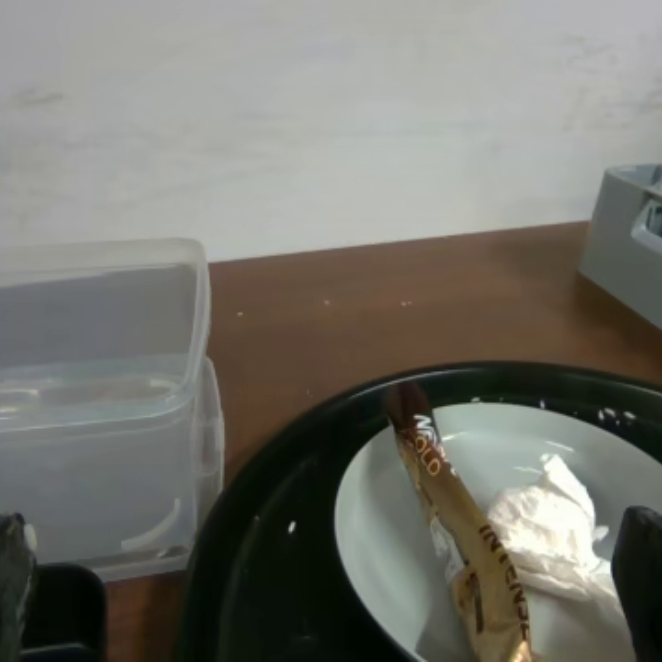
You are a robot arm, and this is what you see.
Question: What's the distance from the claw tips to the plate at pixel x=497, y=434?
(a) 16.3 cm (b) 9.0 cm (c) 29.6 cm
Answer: c

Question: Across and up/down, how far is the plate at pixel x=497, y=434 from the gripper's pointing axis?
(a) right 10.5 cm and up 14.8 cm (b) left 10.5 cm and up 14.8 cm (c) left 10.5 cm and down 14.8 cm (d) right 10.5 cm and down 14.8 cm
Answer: d

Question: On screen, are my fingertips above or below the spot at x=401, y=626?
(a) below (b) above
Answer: b

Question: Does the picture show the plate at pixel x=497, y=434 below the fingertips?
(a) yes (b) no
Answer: b

